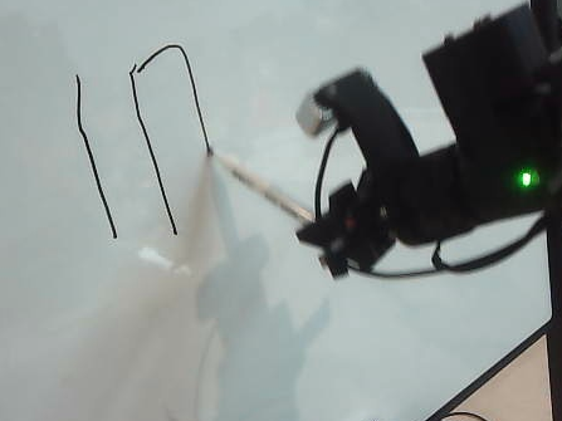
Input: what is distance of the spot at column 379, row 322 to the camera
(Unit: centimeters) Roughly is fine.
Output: 66 centimeters
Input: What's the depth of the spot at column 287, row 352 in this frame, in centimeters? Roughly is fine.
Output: 58 centimeters
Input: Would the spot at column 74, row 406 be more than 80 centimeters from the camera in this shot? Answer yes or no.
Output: No
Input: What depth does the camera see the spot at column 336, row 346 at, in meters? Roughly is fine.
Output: 0.62 meters
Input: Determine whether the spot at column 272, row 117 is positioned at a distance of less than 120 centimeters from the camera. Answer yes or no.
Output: Yes
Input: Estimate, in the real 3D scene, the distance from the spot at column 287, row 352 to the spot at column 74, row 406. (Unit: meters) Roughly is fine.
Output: 0.21 meters
